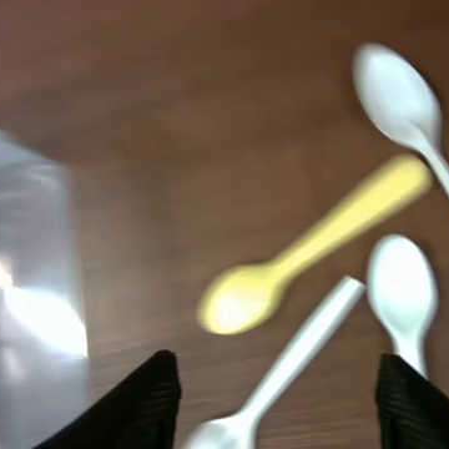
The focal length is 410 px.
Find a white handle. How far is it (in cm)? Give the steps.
Position in the image: (326, 318)
Edge pixels: (246, 416), (356, 281)
Size in the image = sqrt((356 - 246)^2 + (416 - 281)^2) = 174 px
Physical size ≈ 10.2 cm
Depth = focal length * physical size / size in the image = 410 * 10.2 / 174 = 24.0 cm
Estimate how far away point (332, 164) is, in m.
0.25
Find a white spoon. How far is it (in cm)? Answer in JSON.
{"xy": [395, 94], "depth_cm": 23.6}
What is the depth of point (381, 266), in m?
0.23
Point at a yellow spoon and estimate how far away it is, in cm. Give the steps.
Position in the image: (243, 294)
Edge pixels: (202, 324), (428, 171)
Size in the image = sqrt((428 - 202)^2 + (324 - 171)^2) = 273 px
Physical size ≈ 16.3 cm
Depth = focal length * physical size / size in the image = 410 * 16.3 / 273 = 24.5 cm
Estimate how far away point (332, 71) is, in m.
0.26
